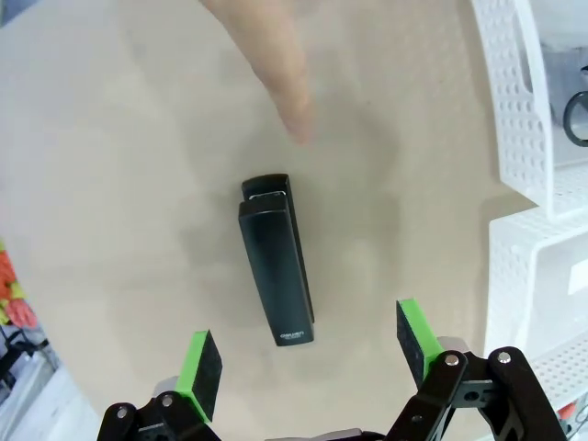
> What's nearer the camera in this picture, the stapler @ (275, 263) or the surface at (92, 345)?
the stapler @ (275, 263)
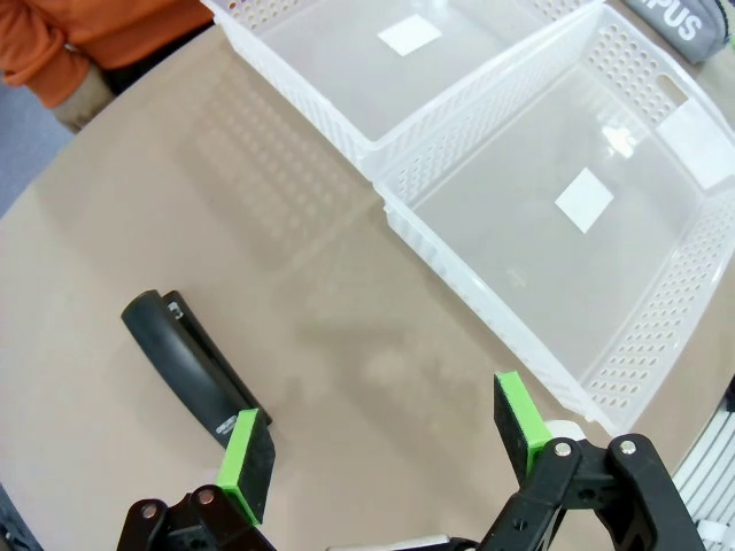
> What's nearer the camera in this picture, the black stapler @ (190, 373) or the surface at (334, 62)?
the black stapler @ (190, 373)
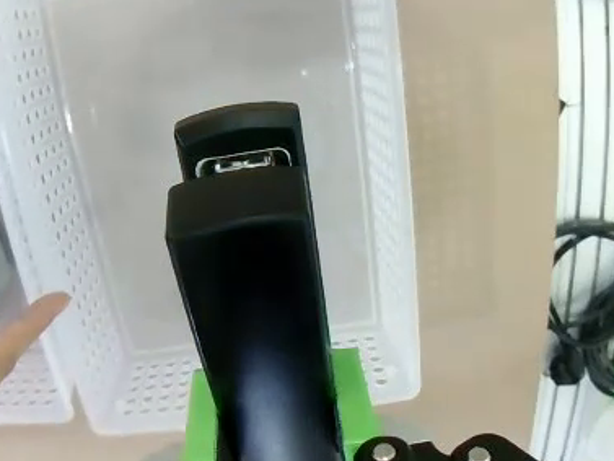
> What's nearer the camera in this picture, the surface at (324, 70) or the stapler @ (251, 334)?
the stapler @ (251, 334)
